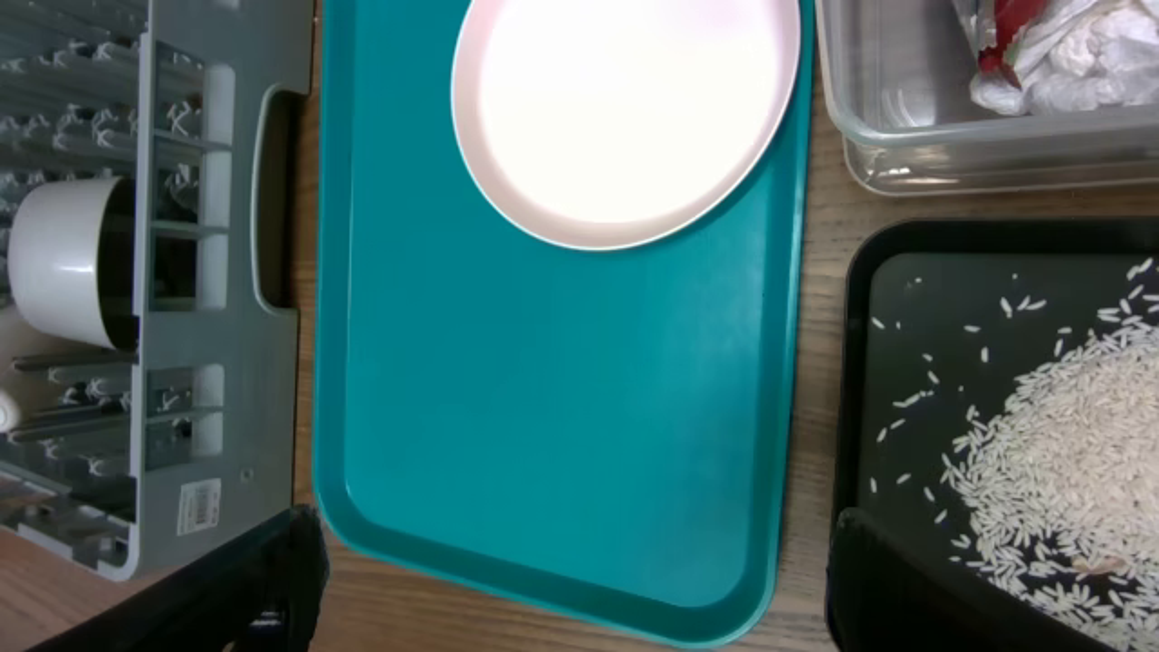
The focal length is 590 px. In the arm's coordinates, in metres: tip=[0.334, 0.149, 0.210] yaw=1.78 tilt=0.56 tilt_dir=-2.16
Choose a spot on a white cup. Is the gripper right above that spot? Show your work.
White cup: pixel (69, 245)
Where the gripper would land: (749, 380)
Offset right in the image ~ -0.379 m
Offset up in the image ~ 0.071 m
Image right, in the arm's axes = (cos(yaw), sin(yaw)) = (cos(1.78), sin(1.78)) = (-0.208, 0.978)
Image up, in the arm's axes = (-sin(yaw), cos(yaw)) = (-0.978, -0.208)
Move = offset right * image right + offset up * image up = -0.379 * (-0.208, 0.978) + 0.071 * (-0.978, -0.208) = (0.009, -0.385) m
Goal = tip + move = (0.334, 0.149) + (0.009, -0.385) = (0.343, -0.236) m
Distance to move = sqrt(0.009**2 + (-0.385)**2) = 0.385 m
Lined up (within 0.02 m)? 0.385 >= 0.02, so no
